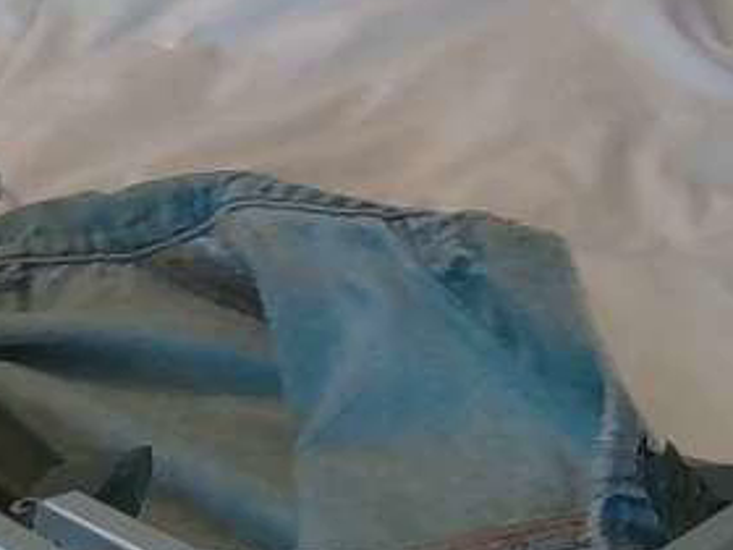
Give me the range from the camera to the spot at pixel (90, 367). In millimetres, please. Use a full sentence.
The spot at pixel (90, 367) lies at roughly 386 mm from the camera.
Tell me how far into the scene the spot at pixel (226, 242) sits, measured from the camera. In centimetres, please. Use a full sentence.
The range from the camera to the spot at pixel (226, 242) is 38.6 cm.
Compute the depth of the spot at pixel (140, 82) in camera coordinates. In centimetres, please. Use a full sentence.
The z-distance from the camera to the spot at pixel (140, 82) is 56.8 cm.
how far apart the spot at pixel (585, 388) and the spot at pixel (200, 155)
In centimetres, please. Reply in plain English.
Straight-line distance, the spot at pixel (585, 388) to the spot at pixel (200, 155): 29.4 cm.
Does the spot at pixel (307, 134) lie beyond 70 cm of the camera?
No.
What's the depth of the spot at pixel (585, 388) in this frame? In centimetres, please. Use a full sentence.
From where the picture was taken, the spot at pixel (585, 388) is about 26.9 cm away.
